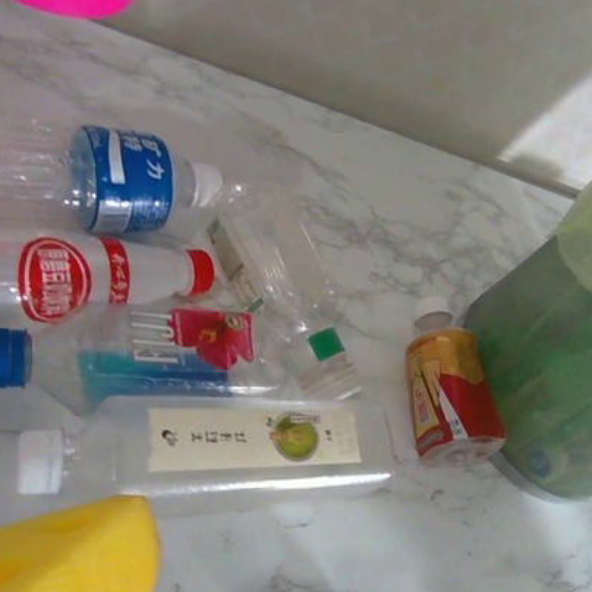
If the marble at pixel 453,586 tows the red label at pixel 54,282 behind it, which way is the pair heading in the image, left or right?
Right

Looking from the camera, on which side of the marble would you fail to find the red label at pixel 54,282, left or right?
Right

